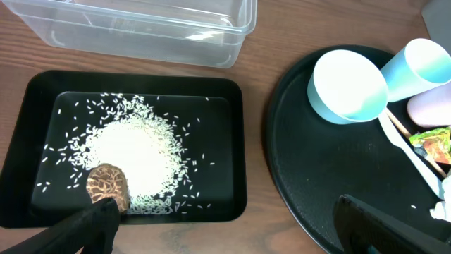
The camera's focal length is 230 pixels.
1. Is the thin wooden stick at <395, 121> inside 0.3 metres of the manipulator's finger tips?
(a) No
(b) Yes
a
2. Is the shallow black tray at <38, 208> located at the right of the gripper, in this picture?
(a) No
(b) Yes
a
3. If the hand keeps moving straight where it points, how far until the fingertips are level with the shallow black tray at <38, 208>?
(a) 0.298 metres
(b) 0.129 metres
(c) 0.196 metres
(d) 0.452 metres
b
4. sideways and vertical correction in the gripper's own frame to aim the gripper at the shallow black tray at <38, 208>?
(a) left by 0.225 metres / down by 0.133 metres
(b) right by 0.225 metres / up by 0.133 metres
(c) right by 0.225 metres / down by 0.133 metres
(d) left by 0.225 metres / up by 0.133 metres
a
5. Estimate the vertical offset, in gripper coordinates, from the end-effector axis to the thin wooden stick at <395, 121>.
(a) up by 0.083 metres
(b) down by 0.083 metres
b
